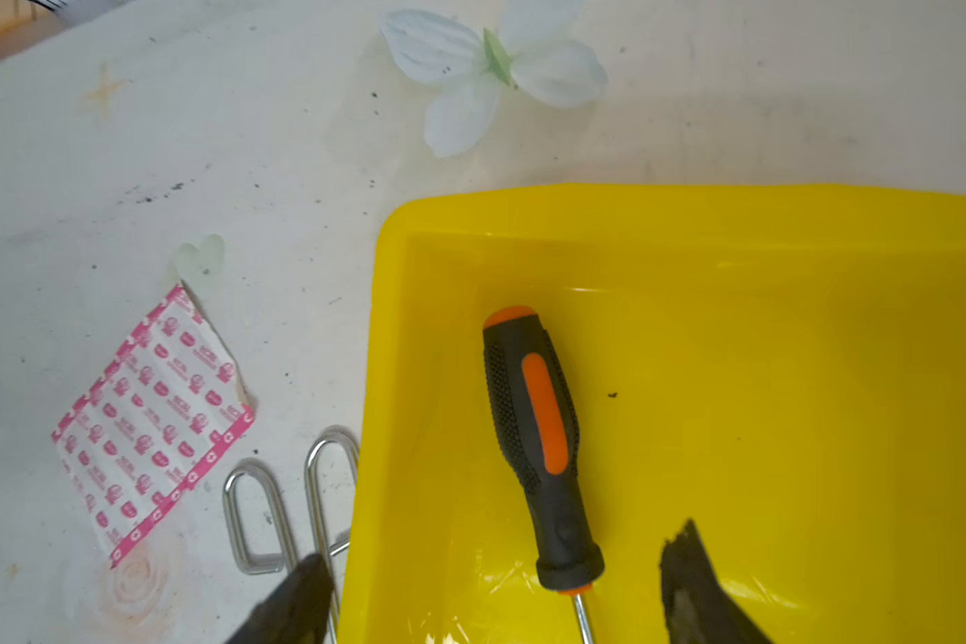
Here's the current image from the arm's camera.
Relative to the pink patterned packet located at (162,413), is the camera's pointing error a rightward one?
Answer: yes
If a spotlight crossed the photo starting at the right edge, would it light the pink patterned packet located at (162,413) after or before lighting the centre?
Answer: after
